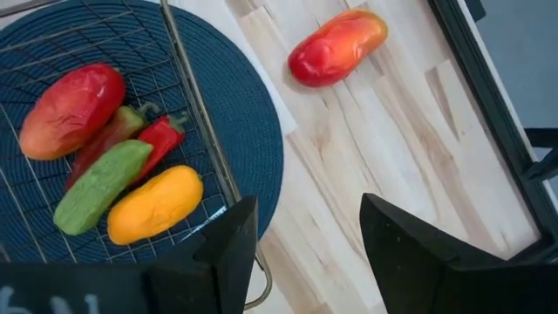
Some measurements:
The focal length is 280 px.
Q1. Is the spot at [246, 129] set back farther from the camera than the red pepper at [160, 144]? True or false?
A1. True

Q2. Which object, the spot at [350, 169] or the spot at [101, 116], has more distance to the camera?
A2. spot at [350, 169]

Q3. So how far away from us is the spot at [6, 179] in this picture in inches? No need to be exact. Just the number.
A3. 13

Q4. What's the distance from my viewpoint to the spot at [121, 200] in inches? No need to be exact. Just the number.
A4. 12

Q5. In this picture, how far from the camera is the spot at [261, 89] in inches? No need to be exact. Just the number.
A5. 14

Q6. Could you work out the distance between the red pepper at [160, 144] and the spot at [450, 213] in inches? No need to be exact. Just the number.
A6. 15

